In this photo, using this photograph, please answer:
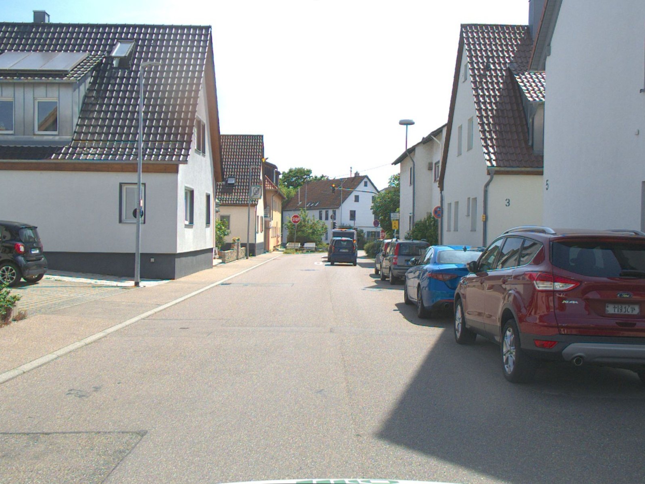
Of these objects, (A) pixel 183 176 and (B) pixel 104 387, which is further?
(A) pixel 183 176

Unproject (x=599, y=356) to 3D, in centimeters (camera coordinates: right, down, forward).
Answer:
(274, 108, 650)

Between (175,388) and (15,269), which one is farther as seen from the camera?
(15,269)

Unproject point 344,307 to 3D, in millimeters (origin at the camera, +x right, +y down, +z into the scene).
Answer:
(493, 1427, 14984)

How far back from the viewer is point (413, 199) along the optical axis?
40.8m

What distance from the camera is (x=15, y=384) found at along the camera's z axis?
6958 millimetres

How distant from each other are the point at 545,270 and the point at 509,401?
52.9 inches

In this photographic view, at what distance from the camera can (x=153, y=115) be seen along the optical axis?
78.2 feet

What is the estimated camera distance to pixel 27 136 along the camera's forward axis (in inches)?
910

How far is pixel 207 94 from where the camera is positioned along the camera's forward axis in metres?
28.0

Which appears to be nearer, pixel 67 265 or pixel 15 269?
pixel 15 269

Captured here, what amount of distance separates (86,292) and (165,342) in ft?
24.7

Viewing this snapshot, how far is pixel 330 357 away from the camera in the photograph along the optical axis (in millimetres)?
8551

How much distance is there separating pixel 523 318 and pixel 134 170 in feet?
59.1

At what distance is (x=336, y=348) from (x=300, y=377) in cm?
204

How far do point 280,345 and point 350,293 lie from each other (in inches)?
380

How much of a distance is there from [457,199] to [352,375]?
20.7 meters

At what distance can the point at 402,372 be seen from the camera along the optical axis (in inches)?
299

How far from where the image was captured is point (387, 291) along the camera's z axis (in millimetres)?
20037

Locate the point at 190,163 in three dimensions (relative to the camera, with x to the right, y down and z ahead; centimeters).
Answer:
(-502, -283, 2465)

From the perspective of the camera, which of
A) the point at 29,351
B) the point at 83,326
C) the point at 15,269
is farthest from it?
the point at 15,269

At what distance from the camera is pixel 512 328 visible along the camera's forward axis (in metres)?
7.41

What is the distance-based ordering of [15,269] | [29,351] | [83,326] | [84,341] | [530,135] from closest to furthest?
[29,351] → [84,341] → [83,326] → [15,269] → [530,135]
